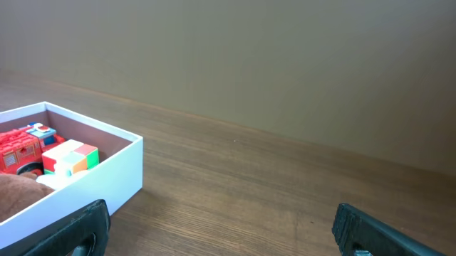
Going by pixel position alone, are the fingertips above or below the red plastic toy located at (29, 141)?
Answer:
In the camera image, the fingertips are below the red plastic toy located at (29, 141).
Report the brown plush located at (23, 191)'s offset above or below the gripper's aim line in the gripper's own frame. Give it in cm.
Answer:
Move 8.0cm down.
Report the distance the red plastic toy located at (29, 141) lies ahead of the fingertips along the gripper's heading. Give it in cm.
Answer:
Looks like 19.6cm.
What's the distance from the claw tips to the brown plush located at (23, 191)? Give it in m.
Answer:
I'd put it at 0.239m.
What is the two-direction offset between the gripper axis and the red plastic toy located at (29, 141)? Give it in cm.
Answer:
The gripper should go 26.3cm left and 7.3cm down.
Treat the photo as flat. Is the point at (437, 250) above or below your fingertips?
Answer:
In the photo, the point at (437, 250) is below the fingertips.
